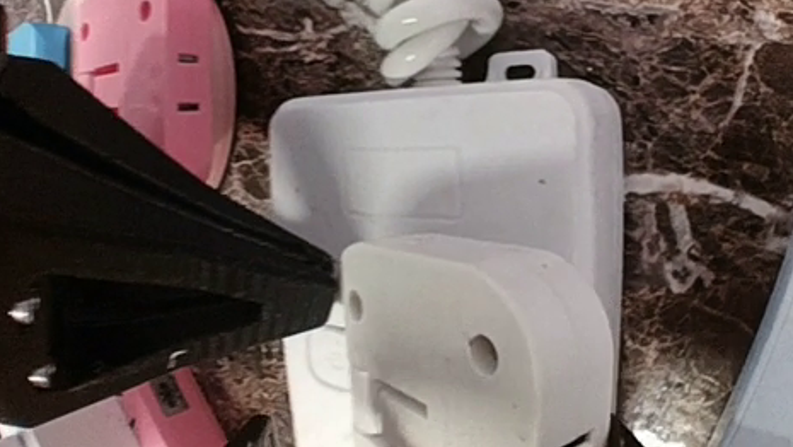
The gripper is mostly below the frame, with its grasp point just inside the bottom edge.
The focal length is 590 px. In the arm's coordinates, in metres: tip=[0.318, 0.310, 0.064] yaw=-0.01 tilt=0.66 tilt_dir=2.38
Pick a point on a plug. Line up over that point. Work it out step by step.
Plug: at (445, 319)
Going straight down, the gripper lands at: (431, 444)
Gap right in the image ≈ 0.006 m
Gap up in the image ≈ 0.026 m
Image right, in the arm's axes = (cos(yaw), sin(yaw)) = (cos(-0.01), sin(-0.01)) = (1.000, -0.010)
Image up, in the arm's axes = (-sin(yaw), cos(yaw)) = (0.010, 1.000)
Move = gap right · image right + gap up · image up = 0.006 · (1.000, -0.010) + 0.026 · (0.010, 1.000) = (0.006, 0.026) m
New position = tip + move = (0.318, 0.310) + (0.006, 0.026) = (0.324, 0.336) m
Length of the move = √(0.006² + 0.026²) = 0.027 m
Lined up already (within 0.02 m)? 0.027 ≥ 0.02, so no
